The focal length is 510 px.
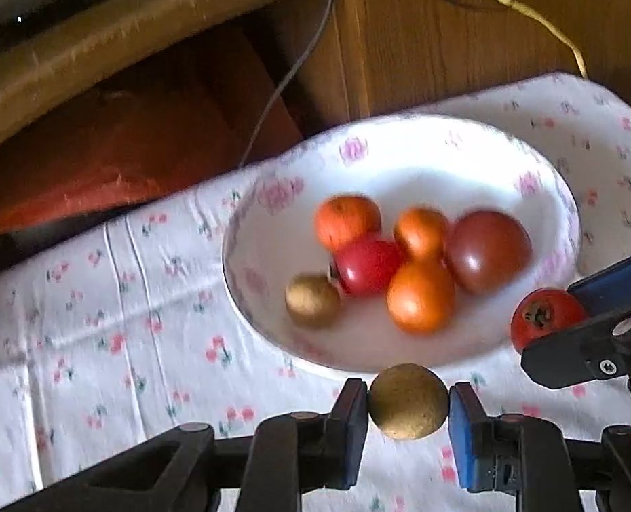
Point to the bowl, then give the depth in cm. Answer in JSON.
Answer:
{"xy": [270, 225], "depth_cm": 28.6}

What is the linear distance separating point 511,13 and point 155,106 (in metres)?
0.278

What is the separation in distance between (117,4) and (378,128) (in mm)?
187

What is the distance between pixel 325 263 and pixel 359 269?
40mm

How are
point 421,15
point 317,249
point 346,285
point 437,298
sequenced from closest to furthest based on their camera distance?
point 437,298
point 346,285
point 317,249
point 421,15

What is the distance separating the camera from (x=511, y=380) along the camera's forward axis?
21.0 centimetres

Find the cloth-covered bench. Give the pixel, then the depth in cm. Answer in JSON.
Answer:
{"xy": [66, 381], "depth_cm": 25.7}

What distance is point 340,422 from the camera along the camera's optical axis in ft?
0.383

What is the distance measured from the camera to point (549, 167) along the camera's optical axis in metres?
0.249

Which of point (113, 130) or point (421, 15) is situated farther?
point (113, 130)

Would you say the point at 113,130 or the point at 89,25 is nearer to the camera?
the point at 89,25

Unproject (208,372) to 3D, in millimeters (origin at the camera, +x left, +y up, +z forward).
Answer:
(55, -58, 247)

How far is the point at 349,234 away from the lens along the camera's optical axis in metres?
0.257

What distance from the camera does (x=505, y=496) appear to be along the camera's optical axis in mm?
175

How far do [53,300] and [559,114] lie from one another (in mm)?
374

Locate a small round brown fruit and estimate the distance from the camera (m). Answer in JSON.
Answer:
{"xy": [407, 401], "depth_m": 0.148}

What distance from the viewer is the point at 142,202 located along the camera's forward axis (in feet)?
1.109

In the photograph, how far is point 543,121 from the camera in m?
0.325

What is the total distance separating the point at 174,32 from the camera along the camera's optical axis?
0.246m

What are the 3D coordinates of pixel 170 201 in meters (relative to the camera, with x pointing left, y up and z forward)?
(0.098, 0.037, 0.329)
